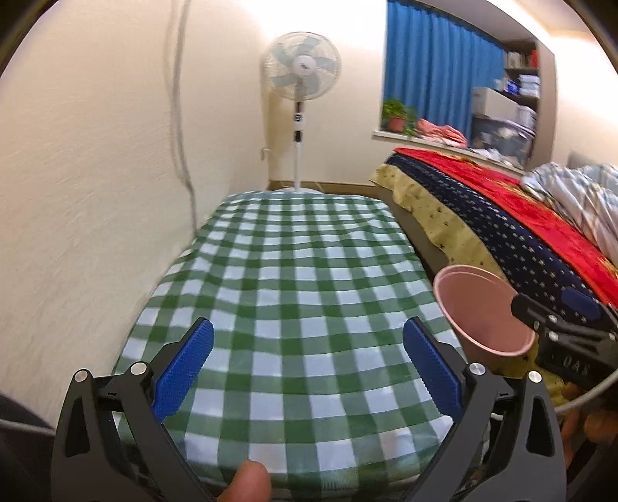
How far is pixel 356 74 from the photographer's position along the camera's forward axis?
4.138 ft

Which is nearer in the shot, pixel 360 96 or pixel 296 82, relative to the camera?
pixel 296 82

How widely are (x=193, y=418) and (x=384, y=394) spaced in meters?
0.201

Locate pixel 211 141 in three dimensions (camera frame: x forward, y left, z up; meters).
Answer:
(0.524, 0.250, 0.282)

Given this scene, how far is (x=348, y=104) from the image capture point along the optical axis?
4.540ft

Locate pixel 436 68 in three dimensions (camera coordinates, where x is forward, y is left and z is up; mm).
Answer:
(1600, -1283, 1862)

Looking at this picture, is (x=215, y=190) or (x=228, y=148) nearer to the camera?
(x=215, y=190)

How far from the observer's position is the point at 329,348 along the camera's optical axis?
27.4 cm

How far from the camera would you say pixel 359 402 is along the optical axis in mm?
209

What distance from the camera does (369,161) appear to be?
5.314ft

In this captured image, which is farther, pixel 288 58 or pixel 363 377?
pixel 288 58

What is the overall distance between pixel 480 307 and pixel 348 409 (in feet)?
1.430

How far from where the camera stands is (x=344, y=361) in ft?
0.844

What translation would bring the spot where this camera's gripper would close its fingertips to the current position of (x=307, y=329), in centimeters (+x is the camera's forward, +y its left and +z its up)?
(16.7, 0.2, -6.5)

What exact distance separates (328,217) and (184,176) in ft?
1.167

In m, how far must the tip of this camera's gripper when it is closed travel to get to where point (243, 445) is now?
0.158

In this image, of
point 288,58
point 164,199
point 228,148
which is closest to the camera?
point 164,199

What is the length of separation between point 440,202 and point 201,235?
0.716 meters

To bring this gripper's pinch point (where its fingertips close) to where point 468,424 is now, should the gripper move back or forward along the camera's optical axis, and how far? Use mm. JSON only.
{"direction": "back", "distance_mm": 91}

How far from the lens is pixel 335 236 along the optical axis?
505 mm

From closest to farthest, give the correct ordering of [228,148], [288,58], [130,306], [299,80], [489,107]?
[130,306], [228,148], [288,58], [299,80], [489,107]

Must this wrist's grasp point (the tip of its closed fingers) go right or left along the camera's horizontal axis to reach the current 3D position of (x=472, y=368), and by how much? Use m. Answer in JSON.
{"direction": "right", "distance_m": 0.056}

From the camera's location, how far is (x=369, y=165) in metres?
1.640

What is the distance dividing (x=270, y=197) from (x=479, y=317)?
647 millimetres

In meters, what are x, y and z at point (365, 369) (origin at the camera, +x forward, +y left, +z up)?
(0.247, -0.065, -0.135)

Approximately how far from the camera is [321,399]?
0.698 feet

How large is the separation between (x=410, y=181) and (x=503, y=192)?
1.474 ft
